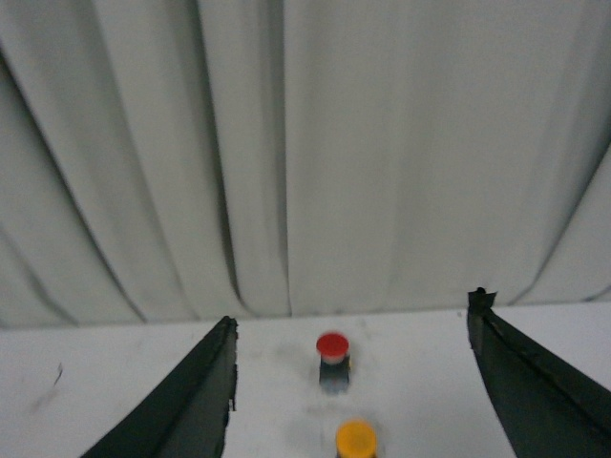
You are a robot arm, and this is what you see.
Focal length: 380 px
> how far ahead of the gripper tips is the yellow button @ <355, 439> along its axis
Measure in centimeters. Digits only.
13.6
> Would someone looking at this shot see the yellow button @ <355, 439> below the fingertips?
yes
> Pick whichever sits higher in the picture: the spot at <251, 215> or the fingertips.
the spot at <251, 215>
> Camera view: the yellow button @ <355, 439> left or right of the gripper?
right
